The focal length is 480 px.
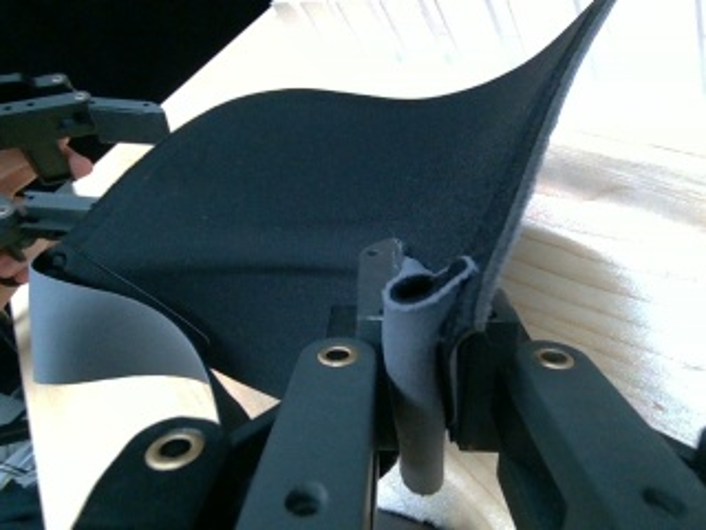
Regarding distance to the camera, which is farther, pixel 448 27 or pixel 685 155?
pixel 448 27

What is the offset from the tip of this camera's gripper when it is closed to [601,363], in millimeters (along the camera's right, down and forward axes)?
(66, 28, 38)

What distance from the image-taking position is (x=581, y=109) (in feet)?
0.660

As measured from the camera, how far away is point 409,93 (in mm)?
287

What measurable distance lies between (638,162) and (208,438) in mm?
192

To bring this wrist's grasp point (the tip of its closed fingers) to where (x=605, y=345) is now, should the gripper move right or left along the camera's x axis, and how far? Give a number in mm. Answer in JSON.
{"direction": "right", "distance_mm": 68}

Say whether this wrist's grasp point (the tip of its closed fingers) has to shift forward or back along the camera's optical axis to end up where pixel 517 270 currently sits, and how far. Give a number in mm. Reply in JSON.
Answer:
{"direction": "forward", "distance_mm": 73}

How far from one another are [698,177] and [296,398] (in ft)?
0.580

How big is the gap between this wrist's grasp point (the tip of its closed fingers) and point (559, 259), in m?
0.093

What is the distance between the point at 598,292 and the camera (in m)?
0.162

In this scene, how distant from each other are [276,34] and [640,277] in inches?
17.03

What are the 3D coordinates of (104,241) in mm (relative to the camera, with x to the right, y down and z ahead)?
(-104, -10, 205)

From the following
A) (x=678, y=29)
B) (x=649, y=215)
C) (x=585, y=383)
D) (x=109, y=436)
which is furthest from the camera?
(x=109, y=436)

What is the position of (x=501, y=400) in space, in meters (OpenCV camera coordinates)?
(0.024, 0.022, 0.074)

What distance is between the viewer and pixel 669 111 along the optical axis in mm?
171

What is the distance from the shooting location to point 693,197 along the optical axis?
165mm

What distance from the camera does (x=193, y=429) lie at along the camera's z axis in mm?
63

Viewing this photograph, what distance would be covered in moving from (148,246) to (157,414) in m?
0.086

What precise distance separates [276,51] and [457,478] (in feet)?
1.363

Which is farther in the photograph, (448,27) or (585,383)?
(448,27)

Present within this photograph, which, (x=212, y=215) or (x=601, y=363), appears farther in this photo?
(x=212, y=215)

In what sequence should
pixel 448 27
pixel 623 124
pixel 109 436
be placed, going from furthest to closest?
pixel 109 436 > pixel 448 27 > pixel 623 124

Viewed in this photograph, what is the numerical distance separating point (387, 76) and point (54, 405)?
0.278 meters

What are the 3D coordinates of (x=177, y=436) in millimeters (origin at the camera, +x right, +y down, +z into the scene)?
(-22, 22, 62)

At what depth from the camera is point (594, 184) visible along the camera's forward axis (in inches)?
7.43

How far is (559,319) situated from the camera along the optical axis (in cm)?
16.4

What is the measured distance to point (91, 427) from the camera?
25.3 cm
